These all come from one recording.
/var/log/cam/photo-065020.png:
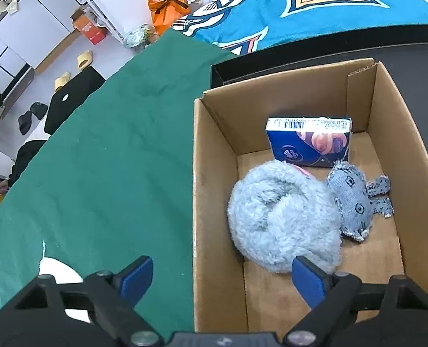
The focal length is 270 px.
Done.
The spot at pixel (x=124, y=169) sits 368 millimeters from the camera.
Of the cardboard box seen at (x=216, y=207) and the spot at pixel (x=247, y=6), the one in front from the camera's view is the cardboard box seen at (x=216, y=207).
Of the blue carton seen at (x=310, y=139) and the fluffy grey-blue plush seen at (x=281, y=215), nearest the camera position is the fluffy grey-blue plush.
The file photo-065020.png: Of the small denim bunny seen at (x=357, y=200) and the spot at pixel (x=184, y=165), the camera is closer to the small denim bunny seen at (x=357, y=200).
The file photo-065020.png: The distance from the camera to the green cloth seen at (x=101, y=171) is 387 millimeters.
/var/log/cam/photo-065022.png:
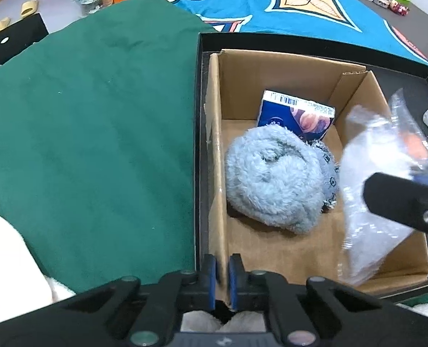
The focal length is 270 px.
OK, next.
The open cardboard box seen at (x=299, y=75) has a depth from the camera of 234 millimeters.
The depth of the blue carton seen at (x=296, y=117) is 246 millimeters.
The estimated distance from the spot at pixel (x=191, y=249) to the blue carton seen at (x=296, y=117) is 161 millimeters.
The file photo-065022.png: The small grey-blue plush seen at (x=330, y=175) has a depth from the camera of 236 millimeters.
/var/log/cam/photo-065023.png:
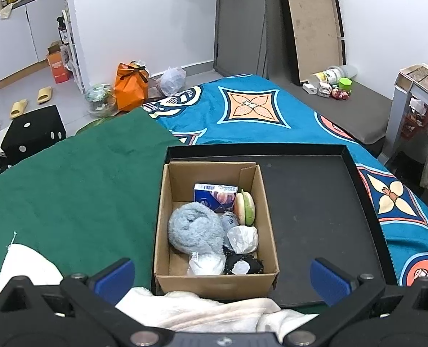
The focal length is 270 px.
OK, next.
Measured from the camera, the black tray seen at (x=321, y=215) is 485 millimeters away.
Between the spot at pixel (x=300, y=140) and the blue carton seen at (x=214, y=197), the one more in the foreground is the blue carton seen at (x=214, y=197).
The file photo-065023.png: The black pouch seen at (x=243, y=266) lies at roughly 378 millimeters from the camera.
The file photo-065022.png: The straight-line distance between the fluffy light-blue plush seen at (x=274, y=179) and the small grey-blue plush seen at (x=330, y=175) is 76 millimeters.
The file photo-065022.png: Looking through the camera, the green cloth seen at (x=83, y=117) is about 309 millimeters away.
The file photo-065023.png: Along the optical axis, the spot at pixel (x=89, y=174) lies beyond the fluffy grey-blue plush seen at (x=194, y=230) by 181 millimeters.
